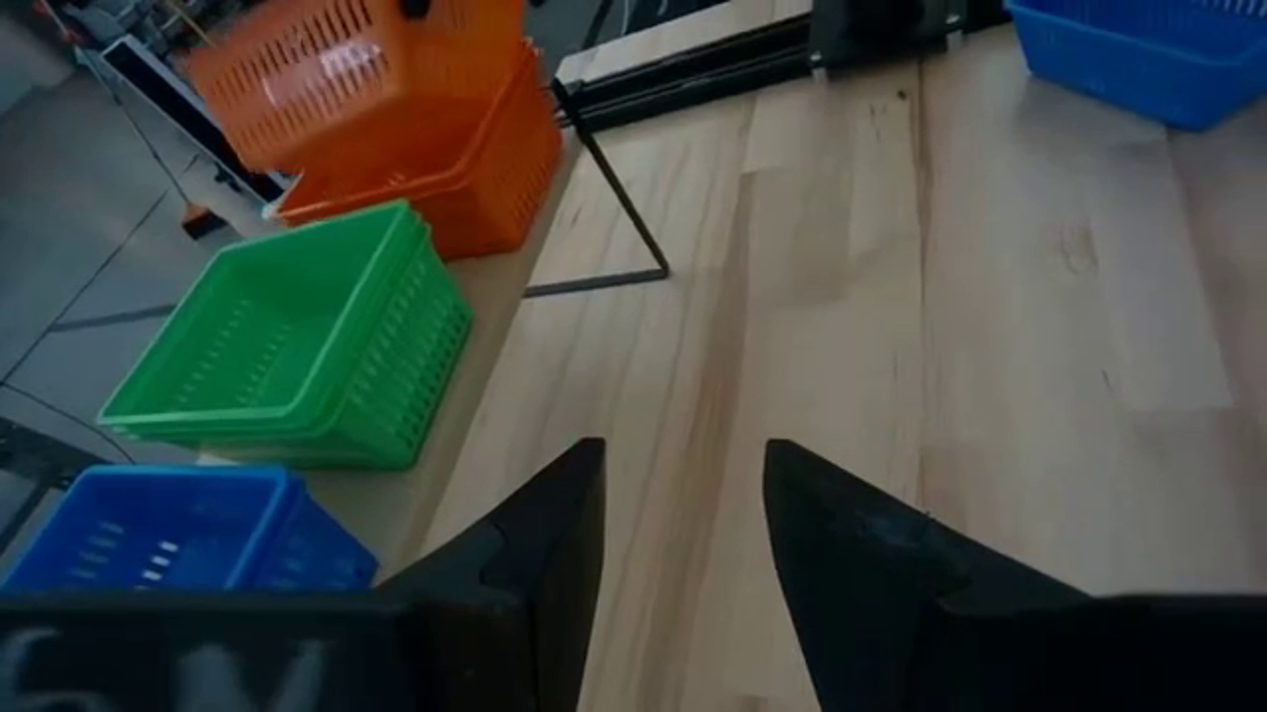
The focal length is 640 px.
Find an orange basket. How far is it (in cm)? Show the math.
Position in the image: (327, 72)
Edges: (194, 86), (499, 86)
Size in pixels = 499 - 194 = 305 px
Actual size ≈ 16.3 cm
Depth = focal length · actual size / size in pixels = 640 · 16.3 / 305 = 34.2 cm
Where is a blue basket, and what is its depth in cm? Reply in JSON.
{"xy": [1163, 56], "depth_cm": 37.3}
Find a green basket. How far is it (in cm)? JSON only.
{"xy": [297, 404], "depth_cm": 23.3}
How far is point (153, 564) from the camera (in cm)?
30.6
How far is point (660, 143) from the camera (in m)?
0.64
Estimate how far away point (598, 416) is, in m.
0.47
